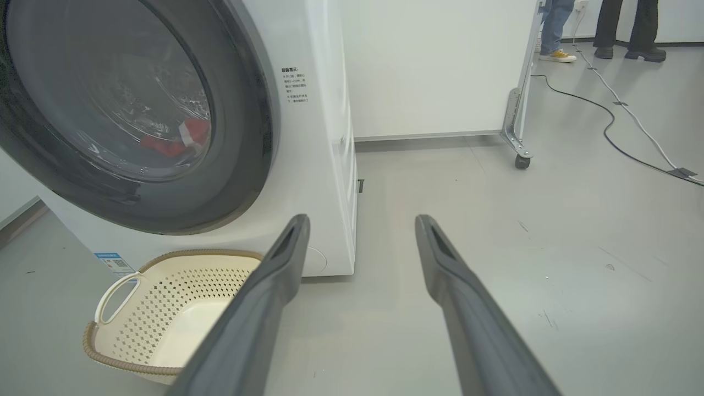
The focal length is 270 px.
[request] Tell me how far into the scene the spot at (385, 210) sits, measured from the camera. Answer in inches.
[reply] 30.1 in.
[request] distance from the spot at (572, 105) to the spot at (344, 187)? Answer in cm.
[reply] 132.8 cm.
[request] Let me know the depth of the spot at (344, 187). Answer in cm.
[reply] 47.2 cm.
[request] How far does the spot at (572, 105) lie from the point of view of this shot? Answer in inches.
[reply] 47.5 in.
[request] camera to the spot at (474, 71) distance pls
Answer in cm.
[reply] 82.1 cm.
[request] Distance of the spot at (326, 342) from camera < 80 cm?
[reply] Yes.
